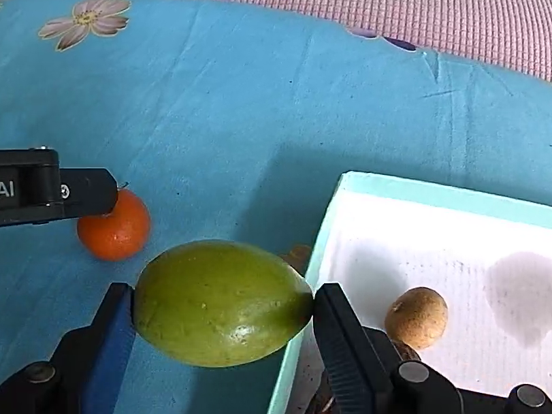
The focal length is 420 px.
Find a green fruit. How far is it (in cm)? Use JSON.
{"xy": [214, 302], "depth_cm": 10.6}
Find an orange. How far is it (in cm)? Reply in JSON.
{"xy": [115, 235], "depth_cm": 18.7}
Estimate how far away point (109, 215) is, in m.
0.188
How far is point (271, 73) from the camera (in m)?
0.271
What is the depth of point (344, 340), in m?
0.091
